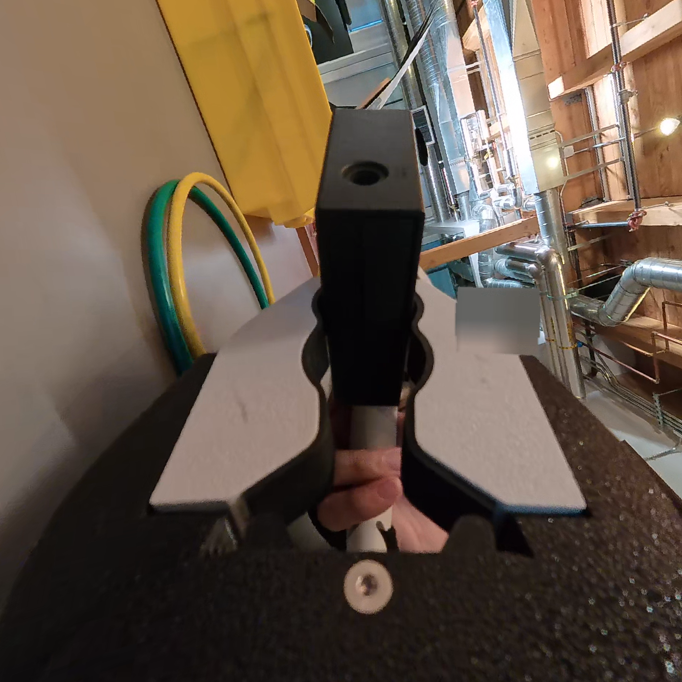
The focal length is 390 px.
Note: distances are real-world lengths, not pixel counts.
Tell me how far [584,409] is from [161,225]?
17.5 cm

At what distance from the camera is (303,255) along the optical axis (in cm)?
67.1

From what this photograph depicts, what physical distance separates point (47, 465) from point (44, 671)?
6.1cm

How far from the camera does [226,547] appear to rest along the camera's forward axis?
0.217 feet

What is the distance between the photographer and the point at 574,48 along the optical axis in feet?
11.405

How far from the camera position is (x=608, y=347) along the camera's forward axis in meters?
4.057

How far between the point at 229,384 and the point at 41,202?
90 mm

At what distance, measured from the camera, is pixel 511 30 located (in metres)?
3.011

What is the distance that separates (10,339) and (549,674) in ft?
0.397

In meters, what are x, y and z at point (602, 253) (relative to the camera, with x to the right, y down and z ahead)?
(2.886, -0.980, 4.058)

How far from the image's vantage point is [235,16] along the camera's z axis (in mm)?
297

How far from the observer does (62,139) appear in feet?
0.462

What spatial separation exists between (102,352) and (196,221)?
0.446 ft

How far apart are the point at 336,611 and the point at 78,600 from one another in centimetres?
3.4

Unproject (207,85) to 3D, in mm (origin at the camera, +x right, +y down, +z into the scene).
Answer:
(-107, -209, 316)

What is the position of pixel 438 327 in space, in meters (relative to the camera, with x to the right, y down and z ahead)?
(0.026, -0.004, 0.100)

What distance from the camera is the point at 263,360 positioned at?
93 mm

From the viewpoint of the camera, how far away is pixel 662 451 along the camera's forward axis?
3.171 meters
